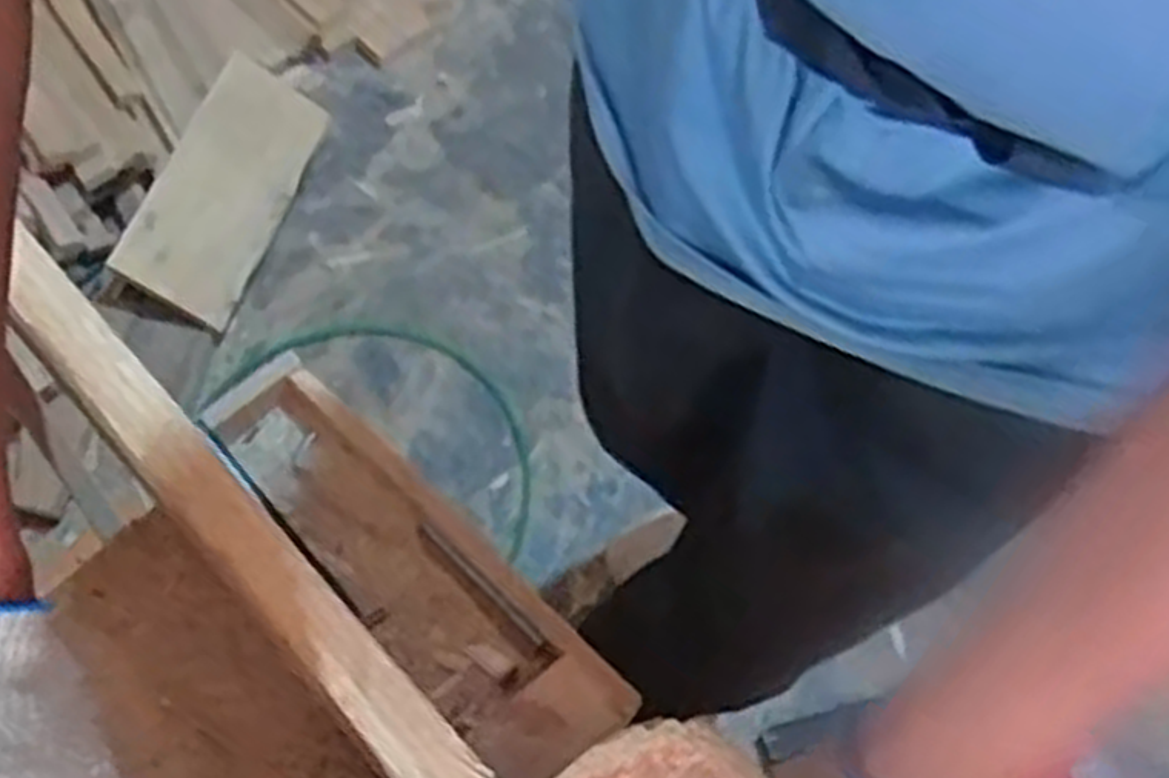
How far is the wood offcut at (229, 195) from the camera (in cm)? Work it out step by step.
Opposite edges: (281, 77), (160, 309)
Actual span: about 29.4 cm
Apparent span = sqrt((281 - 160)^2 + (309 - 77)^2) = 262 px
Focal length: about 1200 px
Distance from the camera = focal length * actual span / apparent span = 1200 * 29.4 / 262 = 134.7 cm
